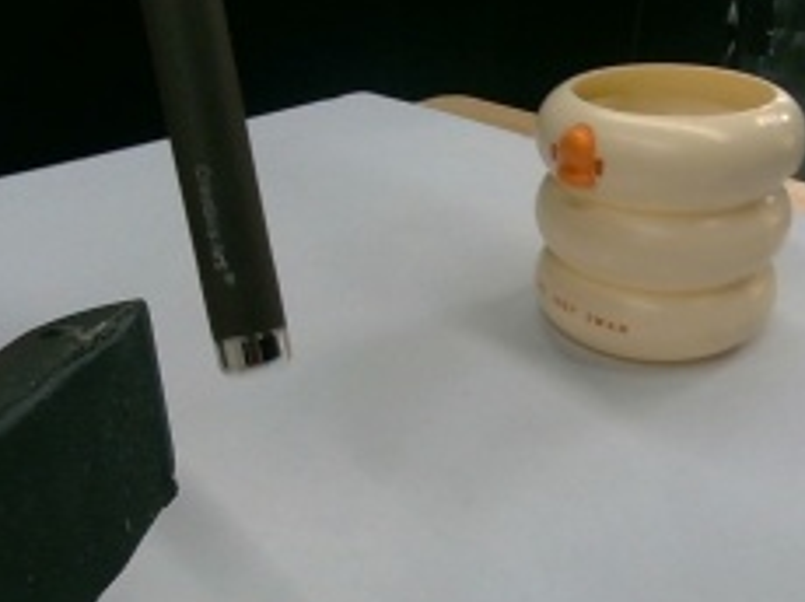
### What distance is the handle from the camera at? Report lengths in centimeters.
approx. 17.7 cm

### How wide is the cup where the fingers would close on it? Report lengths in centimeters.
approx. 9.7 cm

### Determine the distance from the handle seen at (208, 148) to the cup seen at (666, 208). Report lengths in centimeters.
approx. 15.8 cm

